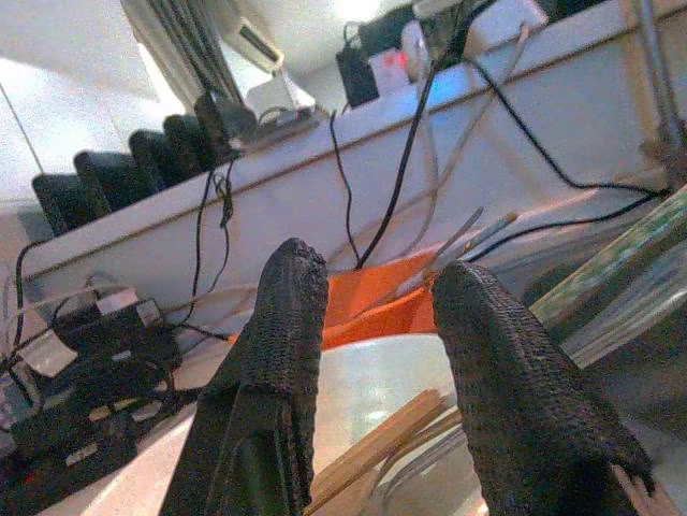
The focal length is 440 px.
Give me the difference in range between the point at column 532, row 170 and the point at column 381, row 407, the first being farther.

~323 millimetres

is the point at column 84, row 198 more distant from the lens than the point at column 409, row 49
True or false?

true

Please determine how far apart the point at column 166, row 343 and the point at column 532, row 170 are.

~528 millimetres

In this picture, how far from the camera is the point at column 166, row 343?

~594 millimetres

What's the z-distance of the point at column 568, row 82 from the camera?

~501 millimetres

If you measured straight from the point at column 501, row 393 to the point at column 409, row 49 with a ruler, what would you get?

~548 millimetres

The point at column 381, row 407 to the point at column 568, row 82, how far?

~473 millimetres

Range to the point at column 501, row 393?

~67 millimetres

